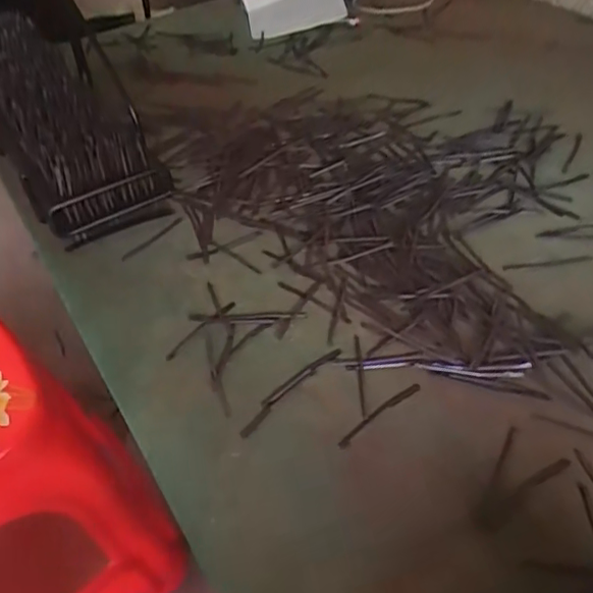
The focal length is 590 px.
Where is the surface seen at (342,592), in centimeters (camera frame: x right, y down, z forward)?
(3.4, 21.7, 43.3)

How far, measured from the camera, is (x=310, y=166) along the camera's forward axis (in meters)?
0.801

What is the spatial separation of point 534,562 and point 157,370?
0.375 m

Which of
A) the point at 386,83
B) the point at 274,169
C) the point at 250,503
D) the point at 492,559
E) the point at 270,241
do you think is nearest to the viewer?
the point at 492,559

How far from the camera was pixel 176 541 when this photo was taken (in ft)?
3.512

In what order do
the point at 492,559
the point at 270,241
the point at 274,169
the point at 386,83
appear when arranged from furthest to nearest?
the point at 386,83 → the point at 274,169 → the point at 270,241 → the point at 492,559

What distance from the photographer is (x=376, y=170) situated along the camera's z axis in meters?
0.775

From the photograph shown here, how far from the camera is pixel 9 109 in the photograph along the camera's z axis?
3.197ft

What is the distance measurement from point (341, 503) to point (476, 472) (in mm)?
114

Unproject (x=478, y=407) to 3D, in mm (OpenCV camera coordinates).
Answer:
(162, 98, 526)

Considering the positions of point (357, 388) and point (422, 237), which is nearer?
point (357, 388)

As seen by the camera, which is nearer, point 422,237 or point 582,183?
point 422,237

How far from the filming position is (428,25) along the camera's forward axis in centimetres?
108.2

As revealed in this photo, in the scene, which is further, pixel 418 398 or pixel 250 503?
pixel 418 398

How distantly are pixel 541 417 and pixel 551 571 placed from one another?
134 millimetres

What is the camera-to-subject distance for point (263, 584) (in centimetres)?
44.1

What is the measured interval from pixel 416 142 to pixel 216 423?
0.484 metres

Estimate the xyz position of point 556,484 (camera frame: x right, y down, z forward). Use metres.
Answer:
(0.208, 0.150, 0.473)

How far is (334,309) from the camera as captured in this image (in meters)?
0.622

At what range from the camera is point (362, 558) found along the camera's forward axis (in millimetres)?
450

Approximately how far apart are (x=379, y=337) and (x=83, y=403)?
2.161 ft

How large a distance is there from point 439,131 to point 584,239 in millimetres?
256

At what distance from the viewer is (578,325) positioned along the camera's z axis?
1.894ft
